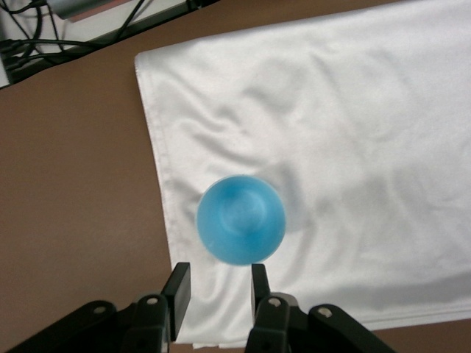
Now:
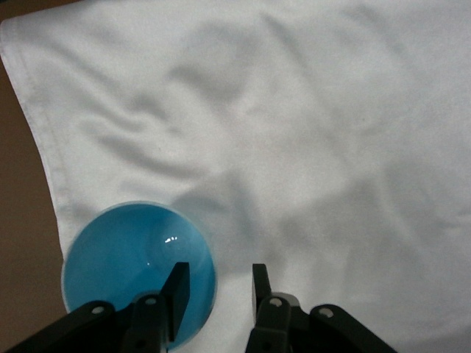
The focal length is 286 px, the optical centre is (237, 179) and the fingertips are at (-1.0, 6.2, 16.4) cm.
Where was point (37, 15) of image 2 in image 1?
[160, 50]
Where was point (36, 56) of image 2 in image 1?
[159, 79]
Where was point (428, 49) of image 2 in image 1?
[428, 82]
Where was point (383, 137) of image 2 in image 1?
[391, 143]
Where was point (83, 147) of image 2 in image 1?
[182, 140]
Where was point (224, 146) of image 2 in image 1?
[280, 144]
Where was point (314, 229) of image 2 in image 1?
[339, 205]
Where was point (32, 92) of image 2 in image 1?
[153, 102]
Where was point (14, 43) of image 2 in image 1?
[147, 70]
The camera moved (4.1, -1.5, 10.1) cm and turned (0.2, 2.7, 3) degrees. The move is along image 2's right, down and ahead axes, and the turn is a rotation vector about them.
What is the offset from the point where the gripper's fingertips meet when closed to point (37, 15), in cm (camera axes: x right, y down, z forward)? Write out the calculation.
Match in image 1: (160, 50)
Lens distortion: small
With the camera's turn undone = (160, 50) rotated by (-0.2, -2.7, -3) degrees = (139, 54)
Parallax in x = 139 − 37 = 102 px
Pixels from centre = 139 − 237 = -98 px
Depth = (focal length × move right − pixels from centre × move ahead) ÷ parallax = (286 × 4.1 − (-98) × 10.1) ÷ 102 = (1172.6 − (-989.8)) ÷ 102 = 2162.4 ÷ 102 = 21.2 cm
Right of the camera ≈ -15.0 cm
Down from the camera ≈ -12.3 cm
From the fingertips = (right, down, depth) − fingertips = (-15.0, -12.3, 21.2) − (-1.0, 6.2, 16.4) = (-14.0, -18.5, 4.8) cm
Between the fingers? no
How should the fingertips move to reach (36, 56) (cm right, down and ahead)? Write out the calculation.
Match in image 1: (159, 79)
Lens distortion: small
With the camera's turn undone = (159, 79) rotated by (-0.2, -2.7, -3) degrees = (139, 83)
Parallax in x = 139 − 36 = 103 px
Pixels from centre = 139 − 237 = -98 px
Depth = (focal length × move right − pixels from centre × move ahead) ÷ parallax = (286 × 4.1 − (-98) × 10.1) ÷ 103 = (1172.6 − (-989.8)) ÷ 103 = 2162.4 ÷ 103 = 21.0 cm
Right of the camera ≈ -15.0 cm
Down from the camera ≈ -9.1 cm
From the fingertips = (right, down, depth) − fingertips = (-15.0, -9.1, 21.0) − (-1.0, 6.2, 16.4) = (-14.0, -15.3, 4.6) cm
Between the fingers? no
